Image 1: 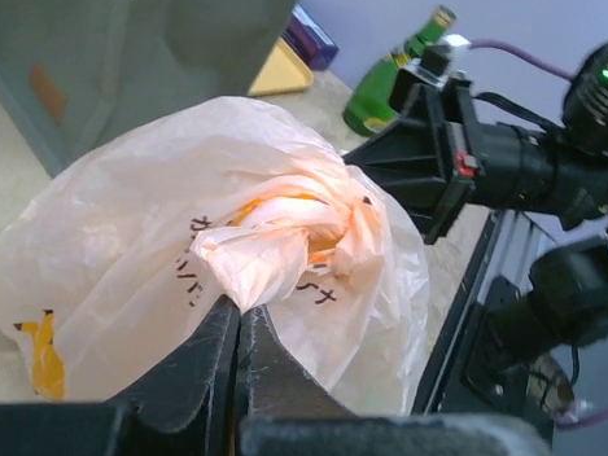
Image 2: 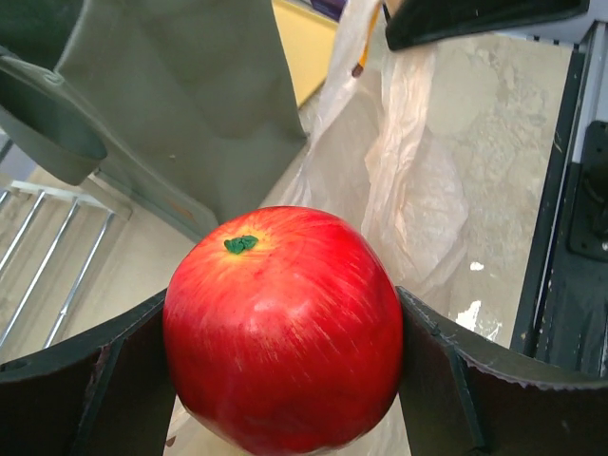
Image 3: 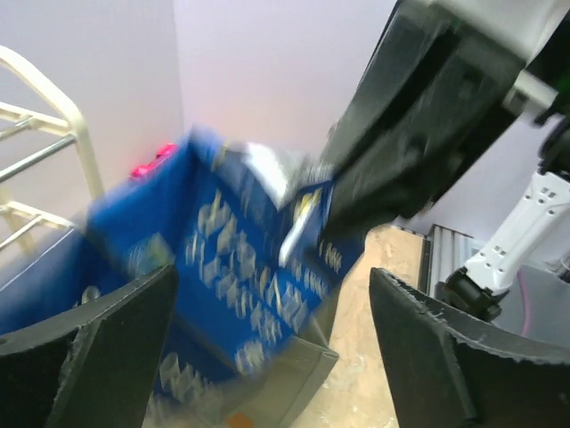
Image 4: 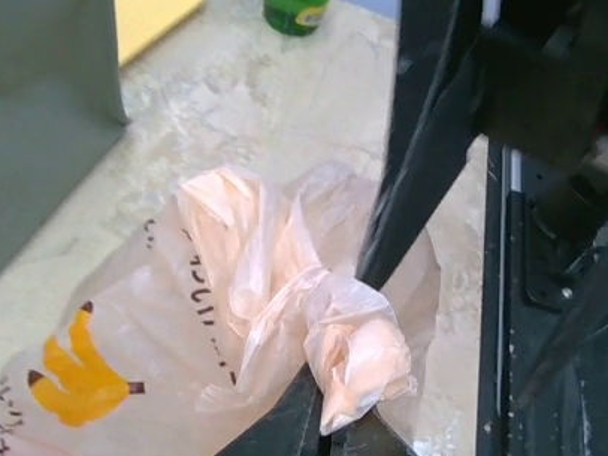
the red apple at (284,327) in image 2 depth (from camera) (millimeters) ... 92
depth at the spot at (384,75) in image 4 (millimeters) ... 618
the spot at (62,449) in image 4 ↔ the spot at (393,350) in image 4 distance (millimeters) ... 252
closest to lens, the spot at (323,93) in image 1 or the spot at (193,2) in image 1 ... spot at (193,2) in image 1
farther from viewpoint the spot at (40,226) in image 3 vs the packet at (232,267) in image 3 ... spot at (40,226) in image 3
